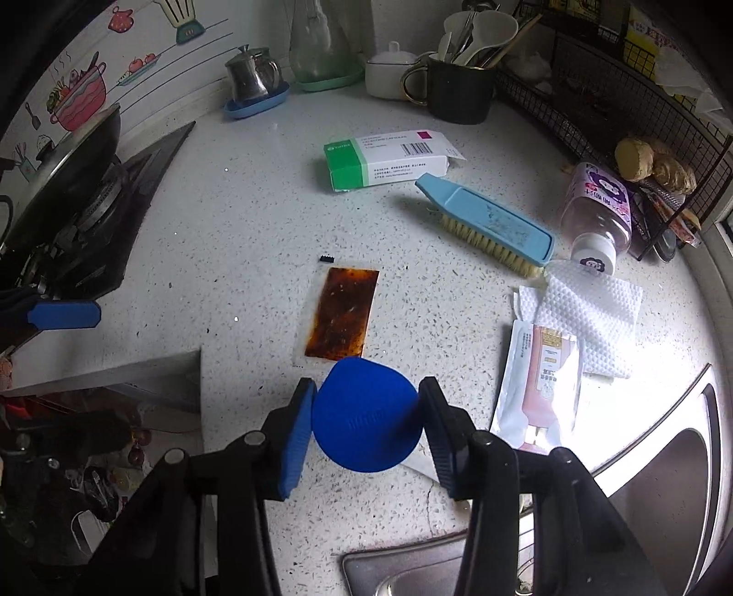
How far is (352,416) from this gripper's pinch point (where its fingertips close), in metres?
0.031

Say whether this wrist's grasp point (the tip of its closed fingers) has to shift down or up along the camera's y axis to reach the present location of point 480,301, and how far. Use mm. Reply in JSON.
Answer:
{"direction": "up", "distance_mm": 43}

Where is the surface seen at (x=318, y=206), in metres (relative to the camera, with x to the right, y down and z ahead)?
(-0.044, -0.093, 0.232)

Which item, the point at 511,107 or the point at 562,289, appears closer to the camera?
the point at 562,289

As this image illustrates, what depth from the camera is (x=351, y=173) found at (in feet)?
0.717

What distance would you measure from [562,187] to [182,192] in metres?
0.455

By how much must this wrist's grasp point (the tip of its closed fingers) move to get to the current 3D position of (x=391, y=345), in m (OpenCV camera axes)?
(0.014, -0.016, 0.043)

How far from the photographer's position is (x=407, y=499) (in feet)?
0.431

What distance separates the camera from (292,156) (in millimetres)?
275

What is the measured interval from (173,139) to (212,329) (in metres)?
0.467

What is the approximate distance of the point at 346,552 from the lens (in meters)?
0.118

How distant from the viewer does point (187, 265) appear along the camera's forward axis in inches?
8.71

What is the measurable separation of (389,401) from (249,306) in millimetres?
138

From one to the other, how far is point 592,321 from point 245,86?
551 millimetres

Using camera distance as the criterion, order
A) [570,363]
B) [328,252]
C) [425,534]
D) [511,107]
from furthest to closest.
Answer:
[511,107] → [328,252] → [570,363] → [425,534]

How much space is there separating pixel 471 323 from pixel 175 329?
0.228 metres

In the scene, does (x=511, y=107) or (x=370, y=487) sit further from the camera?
(x=511, y=107)

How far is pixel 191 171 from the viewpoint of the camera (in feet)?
0.987

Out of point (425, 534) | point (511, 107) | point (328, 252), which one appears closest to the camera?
point (425, 534)

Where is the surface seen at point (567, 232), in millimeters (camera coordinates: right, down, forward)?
(166, -66, 184)

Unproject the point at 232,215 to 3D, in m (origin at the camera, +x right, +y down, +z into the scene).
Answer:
(-0.133, -0.095, 0.241)

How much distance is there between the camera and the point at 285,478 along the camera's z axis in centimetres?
6.3

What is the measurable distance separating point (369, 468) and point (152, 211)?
0.390 meters

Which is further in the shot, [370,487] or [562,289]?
[562,289]

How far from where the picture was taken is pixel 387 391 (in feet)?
0.336

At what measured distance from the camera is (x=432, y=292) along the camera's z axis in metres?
0.185

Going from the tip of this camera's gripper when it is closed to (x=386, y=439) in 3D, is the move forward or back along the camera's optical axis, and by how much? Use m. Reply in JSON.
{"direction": "back", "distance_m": 0.034}
